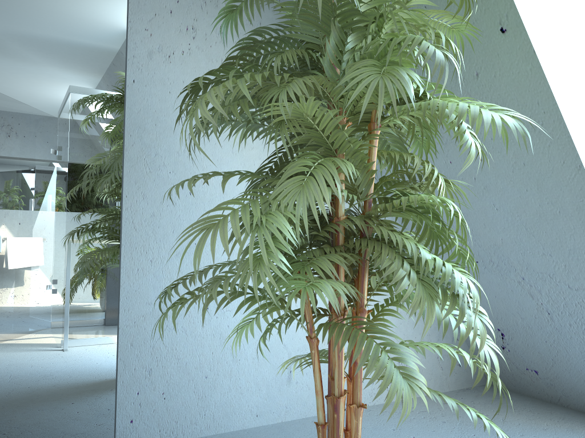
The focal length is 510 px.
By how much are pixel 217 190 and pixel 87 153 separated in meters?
0.57

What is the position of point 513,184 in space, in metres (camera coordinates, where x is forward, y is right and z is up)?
(2.10, 0.92, 0.14)

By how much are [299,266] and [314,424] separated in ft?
4.91

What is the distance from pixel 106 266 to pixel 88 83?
75 centimetres

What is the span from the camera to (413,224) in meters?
1.42

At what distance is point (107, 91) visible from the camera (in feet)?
6.90

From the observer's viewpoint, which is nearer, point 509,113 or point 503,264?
point 509,113

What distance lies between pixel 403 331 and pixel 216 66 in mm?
1726

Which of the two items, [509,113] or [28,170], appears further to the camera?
[28,170]

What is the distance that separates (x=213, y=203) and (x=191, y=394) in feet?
2.79

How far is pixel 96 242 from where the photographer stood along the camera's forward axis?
2.07 m

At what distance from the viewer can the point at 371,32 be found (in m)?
1.15

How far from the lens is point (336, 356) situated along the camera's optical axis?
130 centimetres

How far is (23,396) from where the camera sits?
6.30ft

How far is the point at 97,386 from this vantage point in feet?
6.73

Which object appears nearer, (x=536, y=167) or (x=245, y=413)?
(x=536, y=167)

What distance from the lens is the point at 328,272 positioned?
3.63ft

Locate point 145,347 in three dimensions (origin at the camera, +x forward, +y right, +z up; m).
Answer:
(2.13, -0.62, -0.54)

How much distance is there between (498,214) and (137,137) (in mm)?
1610

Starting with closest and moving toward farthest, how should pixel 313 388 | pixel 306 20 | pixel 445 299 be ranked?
pixel 445 299
pixel 306 20
pixel 313 388

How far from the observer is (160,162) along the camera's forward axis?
2189 millimetres

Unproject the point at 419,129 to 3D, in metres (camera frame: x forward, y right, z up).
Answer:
(1.57, 0.39, 0.28)

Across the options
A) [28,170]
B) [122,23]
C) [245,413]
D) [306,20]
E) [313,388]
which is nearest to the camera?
[306,20]
